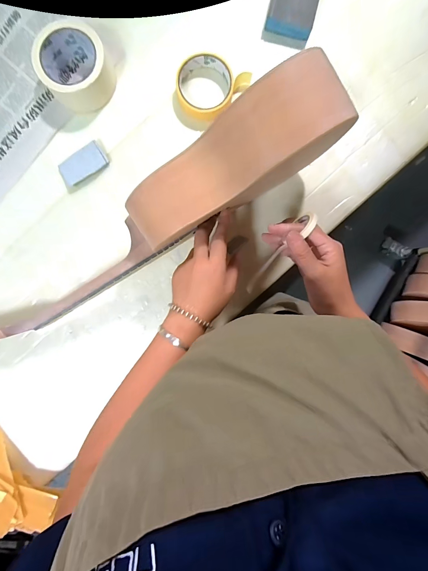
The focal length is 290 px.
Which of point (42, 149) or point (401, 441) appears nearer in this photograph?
point (401, 441)

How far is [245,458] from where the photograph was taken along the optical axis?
0.493 feet

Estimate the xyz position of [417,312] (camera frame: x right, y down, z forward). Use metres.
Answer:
(0.661, 0.088, 0.932)

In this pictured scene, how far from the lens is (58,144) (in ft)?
1.469

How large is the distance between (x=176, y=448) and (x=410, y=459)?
12.1 centimetres

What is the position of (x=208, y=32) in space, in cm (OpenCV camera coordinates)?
(-0.9, -39.7, 45.0)

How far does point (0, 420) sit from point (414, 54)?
2.908 ft

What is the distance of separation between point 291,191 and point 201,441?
404 millimetres

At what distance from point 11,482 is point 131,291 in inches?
13.51

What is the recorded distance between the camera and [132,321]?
0.465m

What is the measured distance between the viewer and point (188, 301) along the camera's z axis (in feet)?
1.143

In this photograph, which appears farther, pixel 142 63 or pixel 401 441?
pixel 142 63

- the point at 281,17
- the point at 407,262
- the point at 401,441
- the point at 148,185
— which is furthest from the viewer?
the point at 407,262

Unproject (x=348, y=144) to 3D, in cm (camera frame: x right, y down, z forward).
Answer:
(21.5, -22.5, 45.7)

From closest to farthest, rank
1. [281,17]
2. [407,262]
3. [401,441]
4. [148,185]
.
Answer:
[401,441] → [148,185] → [281,17] → [407,262]

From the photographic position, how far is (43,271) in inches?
18.31

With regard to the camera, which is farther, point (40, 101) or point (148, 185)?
point (40, 101)

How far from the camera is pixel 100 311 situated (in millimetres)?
464

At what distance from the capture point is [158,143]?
1.494 ft

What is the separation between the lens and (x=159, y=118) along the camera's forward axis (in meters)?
0.453

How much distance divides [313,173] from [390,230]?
3.181 ft

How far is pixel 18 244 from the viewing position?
45.8 cm

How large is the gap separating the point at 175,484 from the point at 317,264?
0.784ft
